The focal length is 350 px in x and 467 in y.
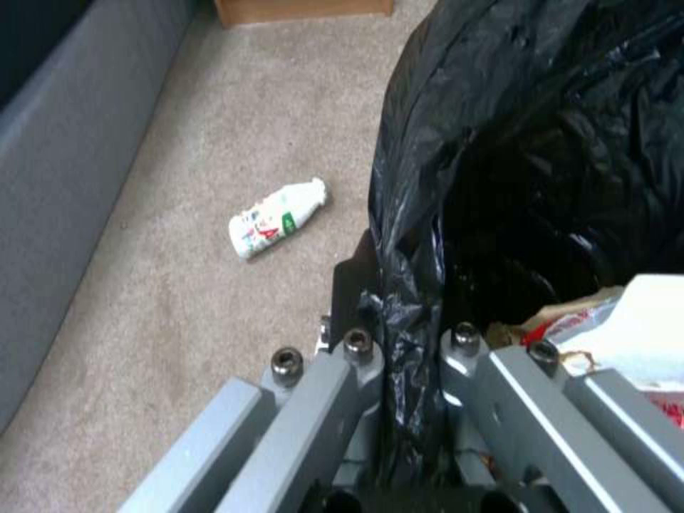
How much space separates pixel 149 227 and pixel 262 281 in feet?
0.784

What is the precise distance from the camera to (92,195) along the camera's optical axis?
1.886ft

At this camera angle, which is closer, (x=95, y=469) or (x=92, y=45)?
(x=95, y=469)

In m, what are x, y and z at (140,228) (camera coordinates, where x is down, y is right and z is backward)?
(-0.042, -0.346, -0.595)

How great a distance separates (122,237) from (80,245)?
6.0 centimetres

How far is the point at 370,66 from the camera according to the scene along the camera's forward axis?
0.666 m

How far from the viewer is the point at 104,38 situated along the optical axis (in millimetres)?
577

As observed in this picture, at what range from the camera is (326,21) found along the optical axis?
0.760m

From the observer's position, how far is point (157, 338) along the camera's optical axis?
0.499 metres

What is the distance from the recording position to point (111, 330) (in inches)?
20.38

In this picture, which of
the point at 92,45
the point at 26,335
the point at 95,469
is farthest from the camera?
the point at 92,45

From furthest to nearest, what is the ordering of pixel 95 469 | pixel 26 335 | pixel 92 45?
1. pixel 92 45
2. pixel 26 335
3. pixel 95 469

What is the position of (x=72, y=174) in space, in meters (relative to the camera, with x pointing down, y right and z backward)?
(-0.100, -0.416, -0.533)

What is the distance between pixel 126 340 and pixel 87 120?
27.8 centimetres

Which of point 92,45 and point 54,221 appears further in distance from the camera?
point 92,45

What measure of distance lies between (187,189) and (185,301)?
0.583 ft

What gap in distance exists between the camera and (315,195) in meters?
0.509

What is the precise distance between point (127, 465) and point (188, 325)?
14.8cm

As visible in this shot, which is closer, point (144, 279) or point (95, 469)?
point (95, 469)

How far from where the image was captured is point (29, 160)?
0.466 meters

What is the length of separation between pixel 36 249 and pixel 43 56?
20.5 cm

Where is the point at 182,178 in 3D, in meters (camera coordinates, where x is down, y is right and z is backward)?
(-0.113, -0.289, -0.631)

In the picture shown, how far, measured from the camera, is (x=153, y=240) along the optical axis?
57.9 cm
